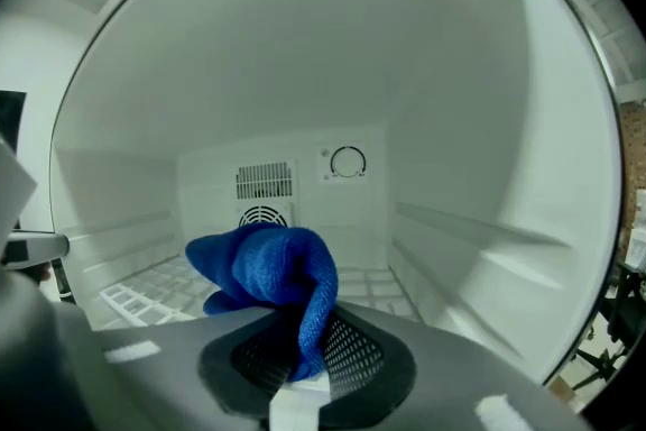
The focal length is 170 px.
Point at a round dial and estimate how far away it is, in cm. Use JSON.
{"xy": [348, 163], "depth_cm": 21.1}
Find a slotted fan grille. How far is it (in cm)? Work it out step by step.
Pixel: (264, 182)
Opposite edges: (263, 163), (265, 198)
Apparent size = sqrt((265 - 263)^2 + (198 - 163)^2) = 35 px
Actual size: about 5.0 cm
Depth = focal length * actual size / apparent size = 170 * 5.0 / 35 = 24.3 cm
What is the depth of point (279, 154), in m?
0.225
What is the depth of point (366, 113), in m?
0.163
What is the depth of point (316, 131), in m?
0.208
